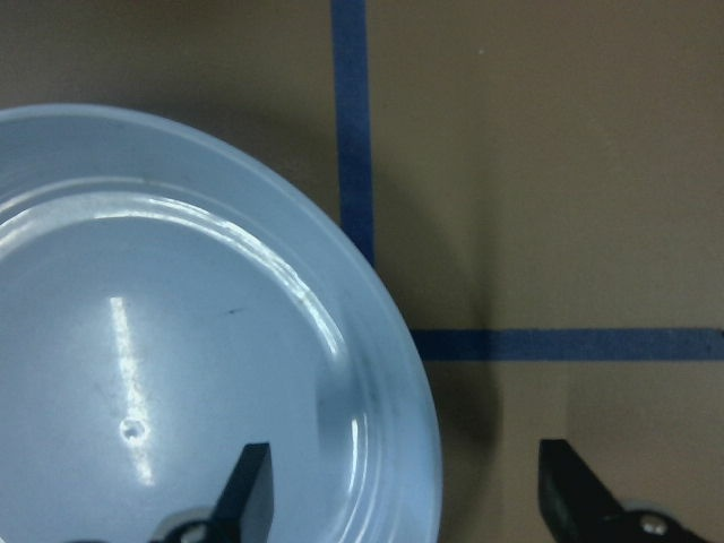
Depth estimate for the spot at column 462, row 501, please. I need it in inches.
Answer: Around 6.6 inches.
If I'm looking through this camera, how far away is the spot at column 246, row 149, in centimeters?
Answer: I'd say 15.8 centimeters.
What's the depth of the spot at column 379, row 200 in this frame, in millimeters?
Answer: That's 156 millimeters.
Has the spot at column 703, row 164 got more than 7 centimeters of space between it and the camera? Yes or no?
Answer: Yes.
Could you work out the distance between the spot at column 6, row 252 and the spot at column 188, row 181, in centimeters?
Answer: 6.6 centimeters
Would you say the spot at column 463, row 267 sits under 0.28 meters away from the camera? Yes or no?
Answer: Yes.
